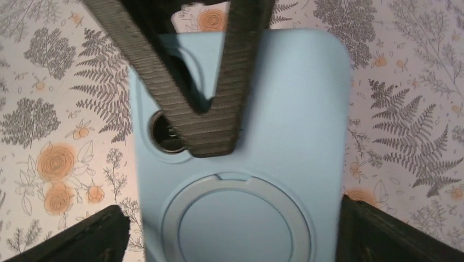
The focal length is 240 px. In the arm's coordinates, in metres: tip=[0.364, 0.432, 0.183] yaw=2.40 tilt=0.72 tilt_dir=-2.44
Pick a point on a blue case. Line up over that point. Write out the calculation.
Blue case: pixel (242, 207)
Where the gripper would land: (237, 216)
Error right in the picture: about -0.001 m
Error up in the picture: about 0.004 m
Picture right, in the arm's axes = (cos(yaw), sin(yaw)) = (cos(2.40), sin(2.40)) = (-0.737, 0.675)
Picture up, in the arm's axes = (-sin(yaw), cos(yaw)) = (-0.675, -0.737)
Move = error right * picture right + error up * picture up = -0.001 * (-0.737, 0.675) + 0.004 * (-0.675, -0.737) = (-0.002, -0.004) m
New position = tip + move = (0.364, 0.432) + (-0.002, -0.004) = (0.362, 0.428) m
Distance to move = sqrt((-0.002)^2 + (-0.004)^2) = 0.004 m
Already lined up (within 0.02 m)? 0.004 < 0.02, so yes
